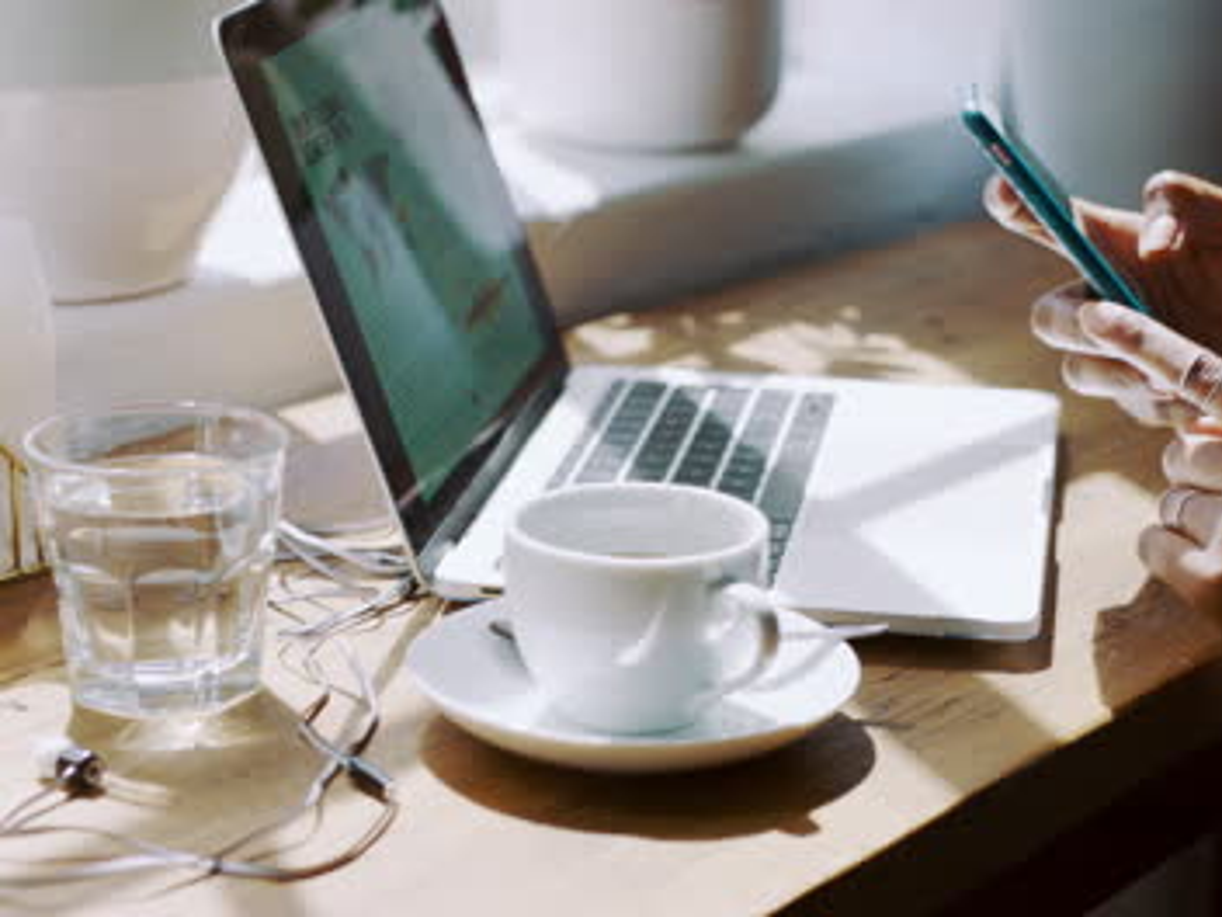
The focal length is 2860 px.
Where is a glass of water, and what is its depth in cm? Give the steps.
Pixel: (161, 550)
Edge pixels: (154, 408), (164, 713)
Span in the image = sqrt((164 - 154)**2 + (713 - 408)**2) = 305 px
Real span ~ 10.7 cm
Depth = focal length * real span / span in the image = 2860 * 10.7 / 305 = 100.3 cm
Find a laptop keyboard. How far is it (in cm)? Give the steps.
Pixel: (706, 446)
Edge pixels: (581, 435), (817, 453)
Span in the image = sqrt((817 - 581)**2 + (453 - 435)**2) = 237 px
Real span ~ 10.3 cm
Depth = focal length * real span / span in the image = 2860 * 10.3 / 237 = 124.3 cm
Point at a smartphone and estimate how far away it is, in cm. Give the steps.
Pixel: (1046, 203)
Edge pixels: (966, 95), (1147, 314)
Span in the image = sqrt((1147 - 966)**2 + (314 - 95)**2) = 284 px
Real span ~ 10.6 cm
Depth = focal length * real span / span in the image = 2860 * 10.6 / 284 = 106.7 cm
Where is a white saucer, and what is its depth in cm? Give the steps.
Pixel: (550, 738)
Edge pixels: (418, 686), (848, 699)
Span in the image = sqrt((848 - 418)**2 + (699 - 686)**2) = 430 px
Real span ~ 14.9 cm
Depth = focal length * real span / span in the image = 2860 * 14.9 / 430 = 99.1 cm
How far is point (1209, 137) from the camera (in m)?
1.620
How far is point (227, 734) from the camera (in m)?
0.996
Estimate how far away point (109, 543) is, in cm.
99.1
